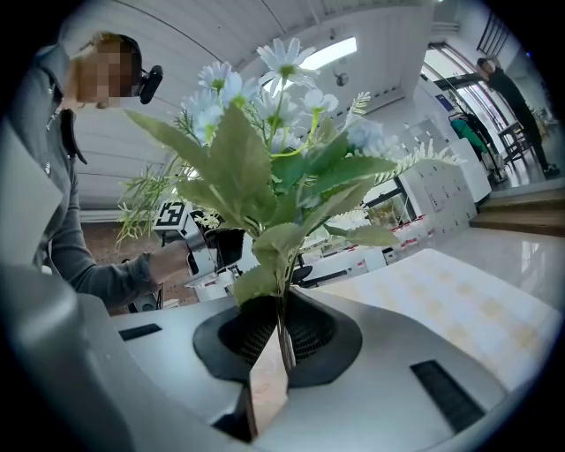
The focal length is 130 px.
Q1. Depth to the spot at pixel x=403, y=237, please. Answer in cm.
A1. 168 cm

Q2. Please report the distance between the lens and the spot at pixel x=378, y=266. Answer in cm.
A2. 176 cm

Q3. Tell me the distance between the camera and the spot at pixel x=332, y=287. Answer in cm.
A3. 44 cm

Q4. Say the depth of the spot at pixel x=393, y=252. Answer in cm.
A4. 172 cm

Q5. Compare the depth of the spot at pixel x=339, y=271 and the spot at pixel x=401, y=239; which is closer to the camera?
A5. The spot at pixel x=401, y=239

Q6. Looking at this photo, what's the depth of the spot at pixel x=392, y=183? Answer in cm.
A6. 218 cm

